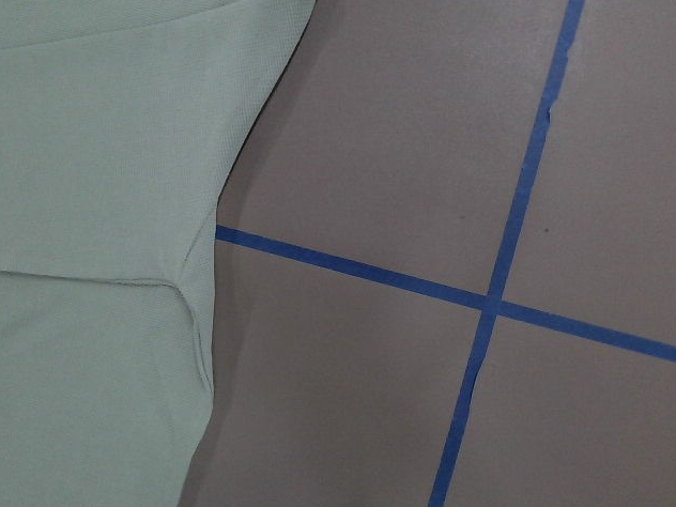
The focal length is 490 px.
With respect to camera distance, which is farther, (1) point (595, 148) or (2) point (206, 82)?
(2) point (206, 82)

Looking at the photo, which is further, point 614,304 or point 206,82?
point 206,82

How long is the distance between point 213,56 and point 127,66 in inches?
2.41

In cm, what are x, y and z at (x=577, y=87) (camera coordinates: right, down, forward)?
(15.7, -10.9, 32.4)

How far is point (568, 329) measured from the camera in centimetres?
32.3

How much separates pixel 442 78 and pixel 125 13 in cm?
23.1

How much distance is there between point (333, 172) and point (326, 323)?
104 millimetres

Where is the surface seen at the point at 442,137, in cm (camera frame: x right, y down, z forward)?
(7.0, -7.8, 33.3)

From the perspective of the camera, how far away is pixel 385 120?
337 mm

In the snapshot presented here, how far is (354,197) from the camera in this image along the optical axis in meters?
0.339

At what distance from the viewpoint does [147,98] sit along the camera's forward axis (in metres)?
0.348

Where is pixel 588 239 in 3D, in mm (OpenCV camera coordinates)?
(164, -9, 323)

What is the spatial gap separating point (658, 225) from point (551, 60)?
0.420ft

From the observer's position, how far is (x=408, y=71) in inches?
13.22

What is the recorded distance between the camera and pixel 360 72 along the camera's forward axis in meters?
0.339

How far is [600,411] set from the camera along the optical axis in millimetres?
321

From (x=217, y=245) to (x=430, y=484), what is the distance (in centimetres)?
21.8

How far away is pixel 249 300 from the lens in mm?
345

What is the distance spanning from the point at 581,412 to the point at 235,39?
1.129 ft

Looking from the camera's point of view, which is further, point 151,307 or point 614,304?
point 151,307

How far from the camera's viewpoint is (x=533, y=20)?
328 mm
